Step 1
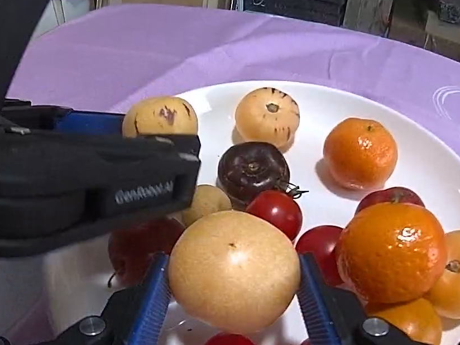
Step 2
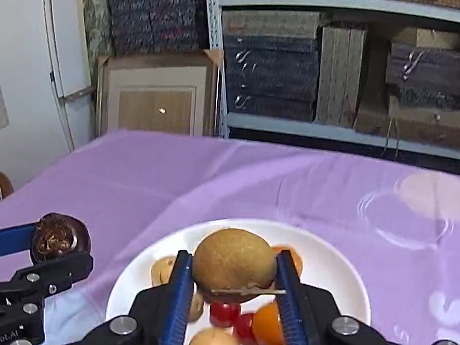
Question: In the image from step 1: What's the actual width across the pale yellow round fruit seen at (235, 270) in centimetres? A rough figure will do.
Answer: Edge to edge, the pale yellow round fruit seen at (235, 270) spans 4 cm.

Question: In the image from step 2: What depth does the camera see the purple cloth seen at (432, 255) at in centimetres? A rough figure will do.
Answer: The purple cloth seen at (432, 255) appears at a camera distance of 39 cm.

